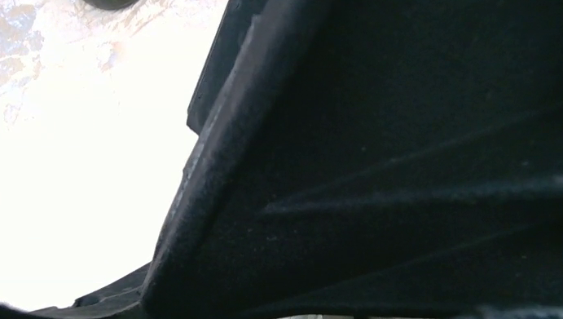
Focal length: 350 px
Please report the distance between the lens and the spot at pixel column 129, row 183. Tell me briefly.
Its depth is about 0.335 m.
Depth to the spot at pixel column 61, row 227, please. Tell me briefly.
Depth: 0.323 m.
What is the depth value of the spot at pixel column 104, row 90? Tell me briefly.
Roughly 0.341 m.
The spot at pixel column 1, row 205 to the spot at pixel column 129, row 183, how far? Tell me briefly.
About 0.113 m.
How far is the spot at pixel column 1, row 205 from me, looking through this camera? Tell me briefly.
That's 0.318 m.
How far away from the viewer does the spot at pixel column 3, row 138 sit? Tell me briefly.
0.324 m.
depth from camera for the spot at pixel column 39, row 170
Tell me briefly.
0.325 m.
